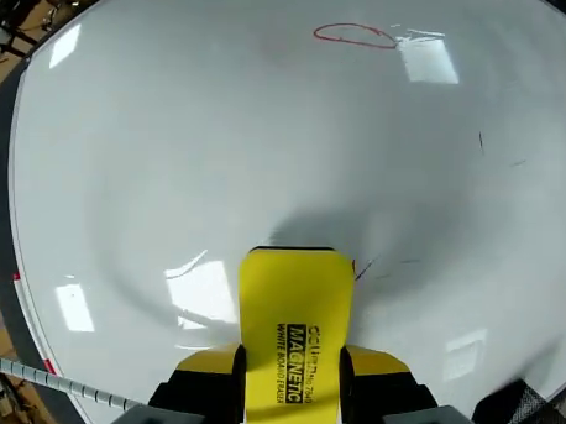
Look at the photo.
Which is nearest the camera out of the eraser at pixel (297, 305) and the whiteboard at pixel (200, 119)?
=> The eraser
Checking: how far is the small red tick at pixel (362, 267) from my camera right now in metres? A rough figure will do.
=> 0.15 m
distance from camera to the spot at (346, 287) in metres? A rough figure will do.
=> 0.10 m
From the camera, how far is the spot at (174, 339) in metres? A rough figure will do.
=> 0.16 m
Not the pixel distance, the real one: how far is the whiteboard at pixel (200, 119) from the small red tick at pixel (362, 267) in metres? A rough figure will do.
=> 0.14 m
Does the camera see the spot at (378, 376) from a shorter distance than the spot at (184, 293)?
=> Yes
